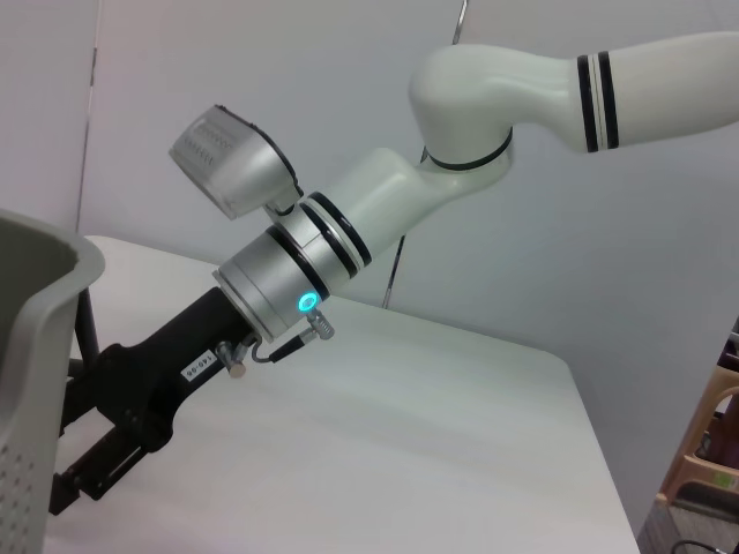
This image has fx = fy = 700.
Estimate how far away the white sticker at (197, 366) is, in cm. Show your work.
True span ≈ 1.9 cm
Edges: (185, 377), (213, 354)
Span in the image = √((213 − 185)² + (377 − 354)²) = 36 px
Depth = focal length × true span / span in the image = 700 × 1.9 / 36 = 36.9 cm
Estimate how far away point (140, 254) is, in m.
0.794
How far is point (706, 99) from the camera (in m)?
0.374
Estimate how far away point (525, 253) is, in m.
0.796
